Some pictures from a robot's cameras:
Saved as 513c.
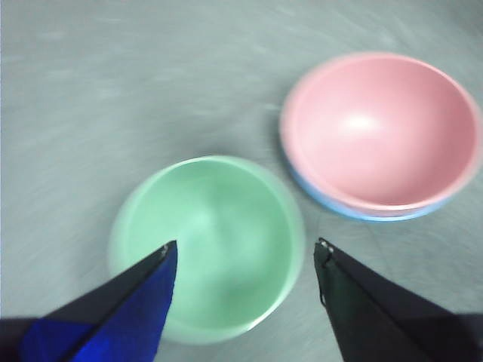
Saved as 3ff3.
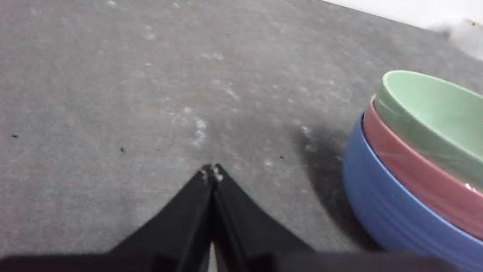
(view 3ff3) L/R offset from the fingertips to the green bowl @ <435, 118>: Right: 200 millimetres
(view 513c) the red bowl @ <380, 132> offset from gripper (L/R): Right: 140 millimetres
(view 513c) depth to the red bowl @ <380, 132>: 362 millimetres
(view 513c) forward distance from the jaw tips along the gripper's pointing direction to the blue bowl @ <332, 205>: 182 millimetres
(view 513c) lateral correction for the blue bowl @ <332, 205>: Right
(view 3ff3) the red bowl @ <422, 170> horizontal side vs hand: Right
